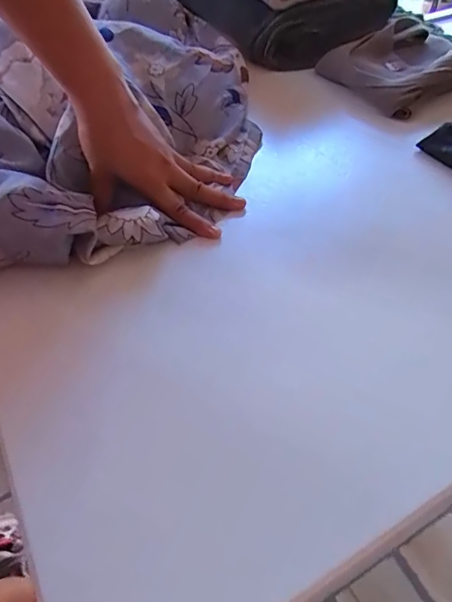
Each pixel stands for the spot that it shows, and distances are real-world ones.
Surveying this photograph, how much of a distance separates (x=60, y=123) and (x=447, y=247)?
0.373 meters

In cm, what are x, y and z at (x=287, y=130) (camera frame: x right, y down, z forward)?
(7.6, -21.0, 56.6)

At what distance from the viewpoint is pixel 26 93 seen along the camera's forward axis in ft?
1.428

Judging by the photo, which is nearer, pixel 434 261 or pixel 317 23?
pixel 434 261

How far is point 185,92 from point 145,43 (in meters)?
0.074

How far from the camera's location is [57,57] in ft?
1.155

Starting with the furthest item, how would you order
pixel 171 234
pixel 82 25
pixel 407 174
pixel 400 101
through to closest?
pixel 400 101 → pixel 407 174 → pixel 171 234 → pixel 82 25

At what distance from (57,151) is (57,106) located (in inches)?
2.34

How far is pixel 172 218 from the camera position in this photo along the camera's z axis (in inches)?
16.91

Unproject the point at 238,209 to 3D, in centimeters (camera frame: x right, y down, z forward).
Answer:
(1.2, -9.1, 45.8)

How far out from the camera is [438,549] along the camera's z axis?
37.40 inches

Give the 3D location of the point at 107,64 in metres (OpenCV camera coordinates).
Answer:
(-0.095, -0.191, 0.367)

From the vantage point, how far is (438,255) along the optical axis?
44.3 centimetres

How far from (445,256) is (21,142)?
40.3 centimetres

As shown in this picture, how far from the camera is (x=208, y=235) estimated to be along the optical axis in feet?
1.416

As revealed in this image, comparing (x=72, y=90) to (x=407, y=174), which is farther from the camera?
(x=407, y=174)

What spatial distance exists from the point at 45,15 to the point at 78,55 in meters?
0.034

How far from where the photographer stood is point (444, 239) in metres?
0.447

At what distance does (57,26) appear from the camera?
34.1cm

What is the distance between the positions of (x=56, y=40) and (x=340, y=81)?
39.8 cm

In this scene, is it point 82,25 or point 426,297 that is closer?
point 82,25

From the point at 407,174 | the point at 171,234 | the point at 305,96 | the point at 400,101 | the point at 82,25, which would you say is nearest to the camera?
the point at 82,25

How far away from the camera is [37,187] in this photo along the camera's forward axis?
0.373 metres
